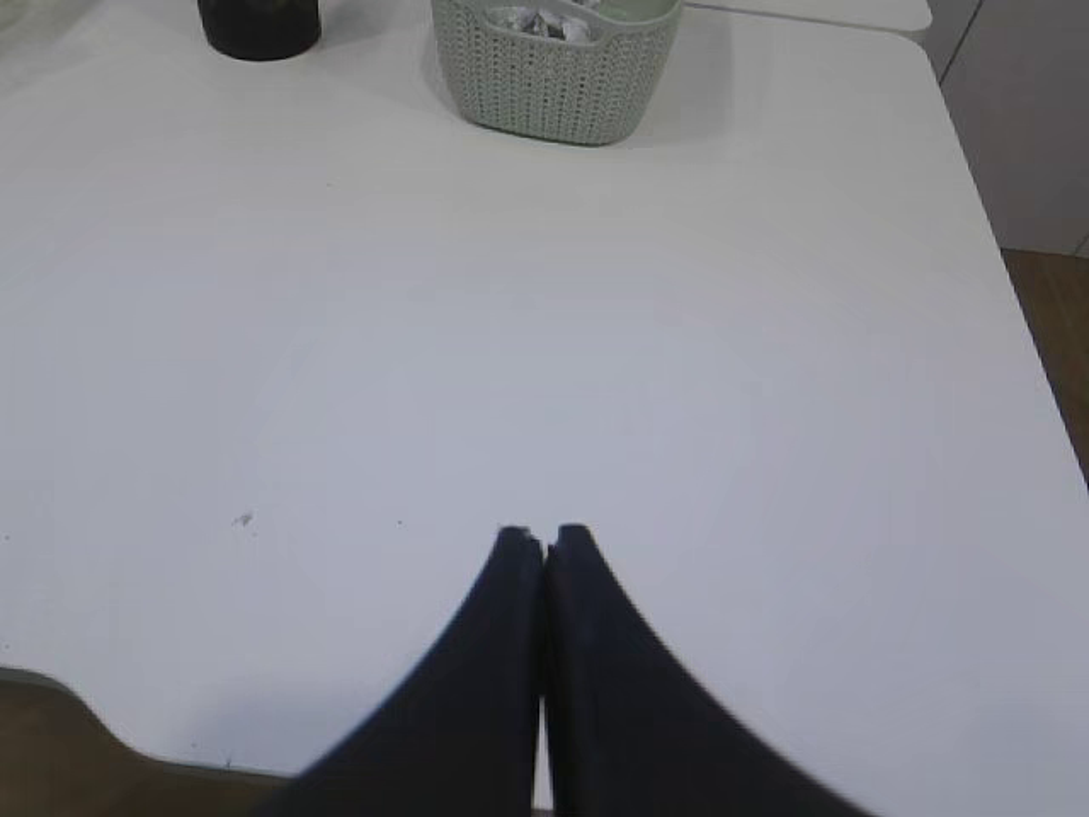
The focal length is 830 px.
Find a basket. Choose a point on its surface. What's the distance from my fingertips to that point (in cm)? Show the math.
Where the fingertips would meet: at (540, 551), depth ≈ 12.1 cm
Basket: at (513, 80), depth ≈ 50.7 cm
Forward = object depth − fingertip depth = 50.7 − 12.1 = 38.6 cm
Right of the fingertips ≈ -2.0 cm
Down from the fingertips ≈ -20.4 cm
Total distance = √(forward² + right² + down²) = √(38.6² + (-2.0)² + (-20.4)²) = 43.7 cm
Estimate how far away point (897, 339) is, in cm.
45.4
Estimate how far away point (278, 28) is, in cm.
56.1
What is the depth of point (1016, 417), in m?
0.426
